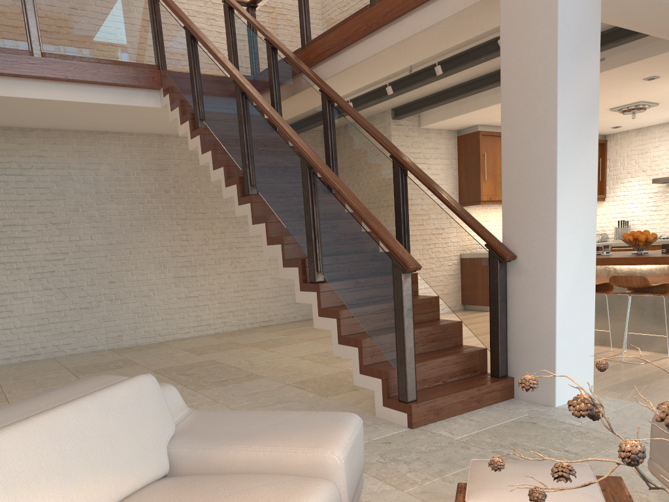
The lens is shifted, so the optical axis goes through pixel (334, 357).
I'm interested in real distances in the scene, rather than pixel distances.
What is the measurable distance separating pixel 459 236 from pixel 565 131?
101 centimetres

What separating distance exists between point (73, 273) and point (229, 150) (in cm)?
337

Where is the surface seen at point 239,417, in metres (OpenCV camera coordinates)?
(-0.40, 0.25, 2.40)

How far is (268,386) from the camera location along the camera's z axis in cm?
510

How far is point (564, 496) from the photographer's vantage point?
171cm

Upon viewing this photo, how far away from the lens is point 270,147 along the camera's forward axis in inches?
184

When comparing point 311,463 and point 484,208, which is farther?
point 484,208

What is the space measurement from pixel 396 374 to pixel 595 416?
2761 millimetres

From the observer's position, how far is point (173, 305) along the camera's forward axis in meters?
8.27

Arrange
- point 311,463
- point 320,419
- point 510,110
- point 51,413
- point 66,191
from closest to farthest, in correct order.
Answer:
1. point 51,413
2. point 311,463
3. point 320,419
4. point 510,110
5. point 66,191

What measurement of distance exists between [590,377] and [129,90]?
5.57 meters

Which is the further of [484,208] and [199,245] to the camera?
[484,208]

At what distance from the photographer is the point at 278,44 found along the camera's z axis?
5.94 metres

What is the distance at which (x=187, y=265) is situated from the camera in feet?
27.3

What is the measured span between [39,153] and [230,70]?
3.48 metres

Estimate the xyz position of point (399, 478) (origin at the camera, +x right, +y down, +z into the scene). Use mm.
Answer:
(334, 625, 2929)

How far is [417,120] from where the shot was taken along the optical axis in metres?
8.39

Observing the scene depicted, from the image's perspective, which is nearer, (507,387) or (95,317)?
(507,387)

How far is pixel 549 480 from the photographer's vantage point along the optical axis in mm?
1810

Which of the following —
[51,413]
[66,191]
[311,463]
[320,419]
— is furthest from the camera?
[66,191]

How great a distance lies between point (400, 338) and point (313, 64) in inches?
148

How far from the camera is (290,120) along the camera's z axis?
6024 mm

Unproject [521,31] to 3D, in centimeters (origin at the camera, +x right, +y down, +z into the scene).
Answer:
(121, -210, 368)
